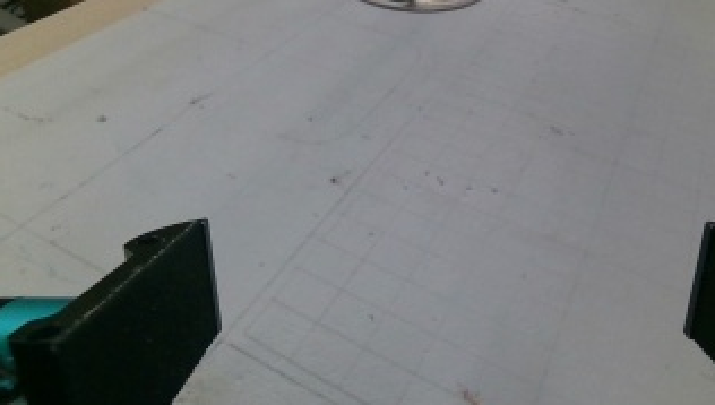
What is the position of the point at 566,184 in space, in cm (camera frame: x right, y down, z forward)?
(12.0, -1.0, 27.1)

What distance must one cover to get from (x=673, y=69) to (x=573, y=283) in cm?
23.8

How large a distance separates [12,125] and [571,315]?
0.334 metres

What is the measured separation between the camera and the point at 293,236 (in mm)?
249

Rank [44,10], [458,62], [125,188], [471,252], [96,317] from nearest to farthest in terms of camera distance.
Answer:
[96,317], [471,252], [125,188], [458,62], [44,10]

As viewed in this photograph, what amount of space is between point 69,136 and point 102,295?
0.278m

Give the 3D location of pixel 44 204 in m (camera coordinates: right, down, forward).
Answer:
(-0.160, 0.001, 0.267)

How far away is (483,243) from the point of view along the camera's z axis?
24.3cm

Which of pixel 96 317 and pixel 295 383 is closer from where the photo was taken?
pixel 96 317

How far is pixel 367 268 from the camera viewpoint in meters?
0.234

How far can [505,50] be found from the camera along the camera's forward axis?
1.231 ft

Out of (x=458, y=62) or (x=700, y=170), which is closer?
(x=700, y=170)

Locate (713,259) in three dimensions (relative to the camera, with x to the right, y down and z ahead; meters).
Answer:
(0.060, 0.010, 0.077)

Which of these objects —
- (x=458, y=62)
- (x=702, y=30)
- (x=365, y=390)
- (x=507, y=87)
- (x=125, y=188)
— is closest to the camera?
(x=365, y=390)

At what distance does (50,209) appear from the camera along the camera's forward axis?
265mm

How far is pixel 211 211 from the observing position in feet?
0.858

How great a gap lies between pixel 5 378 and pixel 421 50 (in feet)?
1.133

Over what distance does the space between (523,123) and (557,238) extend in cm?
9.7

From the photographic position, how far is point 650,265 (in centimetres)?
23.0

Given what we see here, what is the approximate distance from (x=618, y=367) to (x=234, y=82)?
287 mm

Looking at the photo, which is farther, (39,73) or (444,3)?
(444,3)

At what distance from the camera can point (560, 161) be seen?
0.285 metres

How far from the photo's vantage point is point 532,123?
1.018ft
